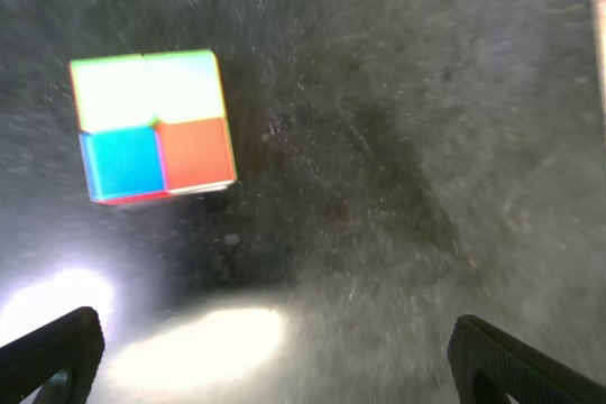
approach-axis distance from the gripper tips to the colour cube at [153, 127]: 2.1 inches
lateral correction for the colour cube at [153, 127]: left
